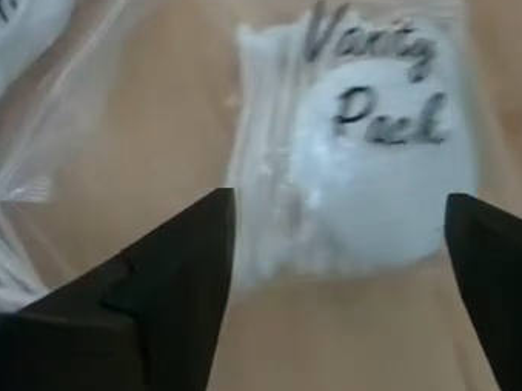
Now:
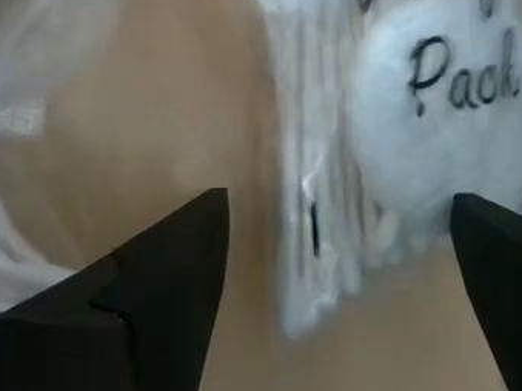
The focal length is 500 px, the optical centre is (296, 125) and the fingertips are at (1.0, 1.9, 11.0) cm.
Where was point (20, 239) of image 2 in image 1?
[38, 281]
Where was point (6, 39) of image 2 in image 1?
[27, 129]
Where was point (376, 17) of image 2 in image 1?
[318, 68]
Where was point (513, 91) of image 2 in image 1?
[433, 139]
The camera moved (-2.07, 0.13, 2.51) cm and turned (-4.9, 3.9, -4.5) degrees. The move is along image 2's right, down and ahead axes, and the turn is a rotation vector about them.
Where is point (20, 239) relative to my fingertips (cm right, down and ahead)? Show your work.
Same point in image 1: (38, 281)
Lens distortion: small
Corrected for the turn = (38, 281) rotated by (4.9, -3.9, 4.5) degrees = (-11, 218)
Shift in x = -11 - 20 = -31 px
Pixels from centre = -11 - 296 = -307 px
Depth = (focal length × move right - pixels from centre × move ahead) / shift = (500 × (-2.07) - (-307) × 2.51) / (-31) = (-1035 - (-770.57)) / (-31) = -264.43 / (-31) = 8.5 cm
Right of the camera = (x - centre x) × depth / focal length = (20 - 296) × 8.5 / 500 = -4.7 cm
Down from the camera = (y - centre y) × depth / focal length = (239 - 125) × 8.5 / 500 = 1.9 cm
Offset = (right, down, depth) - fingertips = (-4.7, 1.9, 8.5) - (1.0, 1.9, 11.0) = (-5.7, 0.0, -2.5) cm
Between the fingers? no
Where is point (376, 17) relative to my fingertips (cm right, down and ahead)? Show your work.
Same point in image 1: (318, 68)
Lens distortion: small
Corrected for the turn = (318, 68) rotated by (4.9, -3.9, 4.5) degrees = (290, 25)
Shift in x = 290 - 376 = -86 px
Pixels from centre = 290 - 296 = -6 px
Depth = (focal length × move right - pixels from centre × move ahead) / shift = (500 × (-2.07) - (-6) × 2.51) / (-86) = (-1035 - (-15.06)) / (-86) = -1019.94 / (-86) = 11.9 cm
Right of the camera = (x - centre x) × depth / focal length = (376 - 296) × 11.9 / 500 = 1.9 cm
Down from the camera = (y - centre y) × depth / focal length = (17 - 125) × 11.9 / 500 = -2.6 cm
Offset = (right, down, depth) - fingertips = (1.9, -2.6, 11.9) - (1.0, 1.9, 11.0) = (0.9, -4.5, 0.9) cm
Between the fingers? no
